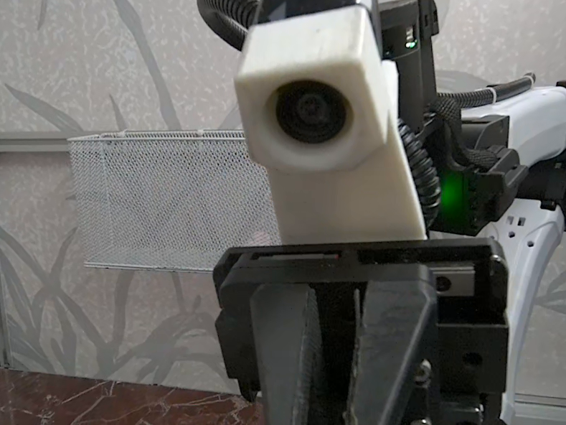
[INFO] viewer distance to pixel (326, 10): 12.1 centimeters.
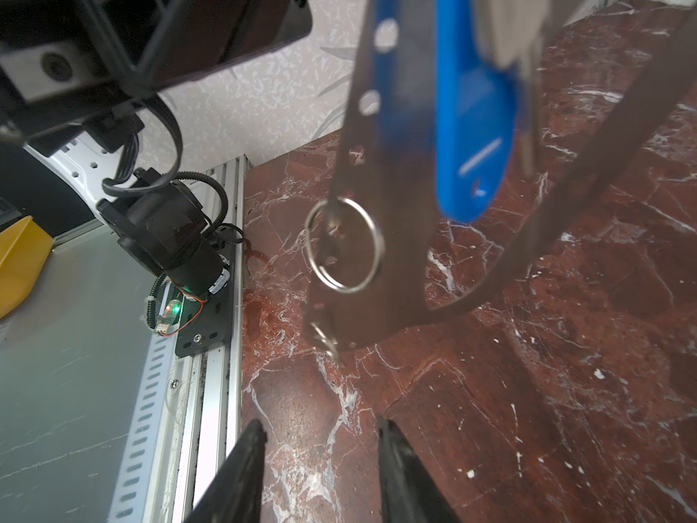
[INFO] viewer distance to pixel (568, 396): 22.9 centimeters.
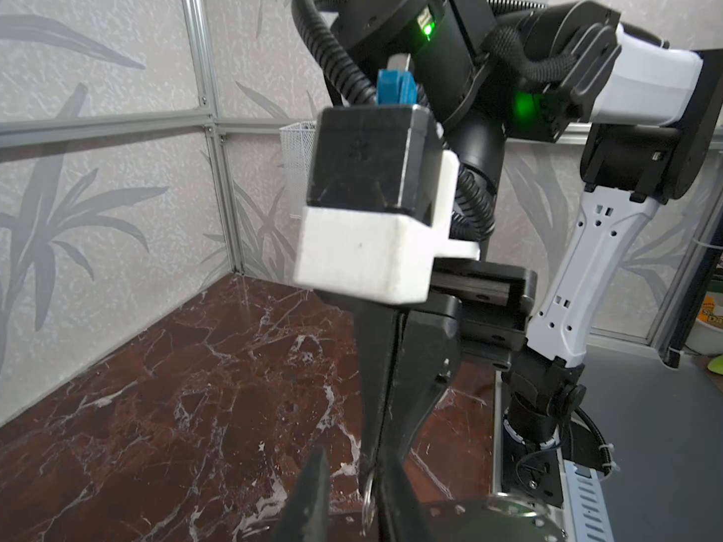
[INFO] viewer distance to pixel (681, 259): 62.3 centimeters.
